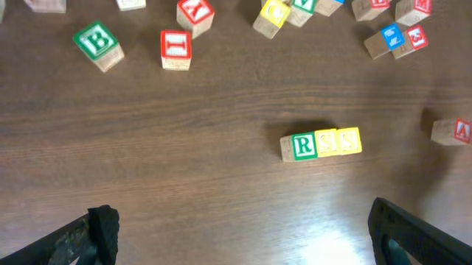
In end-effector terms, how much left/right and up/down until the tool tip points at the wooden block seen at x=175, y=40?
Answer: 63mm to the left, then 50mm up
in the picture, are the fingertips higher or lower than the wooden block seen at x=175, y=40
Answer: lower
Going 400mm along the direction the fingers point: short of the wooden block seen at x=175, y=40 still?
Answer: no
